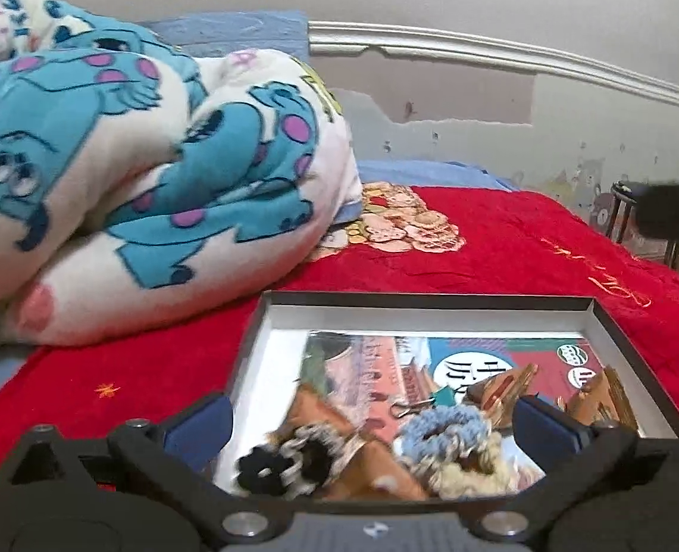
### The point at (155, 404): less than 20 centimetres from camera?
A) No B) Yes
A)

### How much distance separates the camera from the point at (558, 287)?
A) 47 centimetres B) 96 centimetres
A)

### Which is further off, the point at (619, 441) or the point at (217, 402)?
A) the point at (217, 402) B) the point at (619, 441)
A)

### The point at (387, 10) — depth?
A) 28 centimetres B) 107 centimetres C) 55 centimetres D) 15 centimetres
B)

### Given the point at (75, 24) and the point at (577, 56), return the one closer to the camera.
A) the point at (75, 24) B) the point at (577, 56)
A)

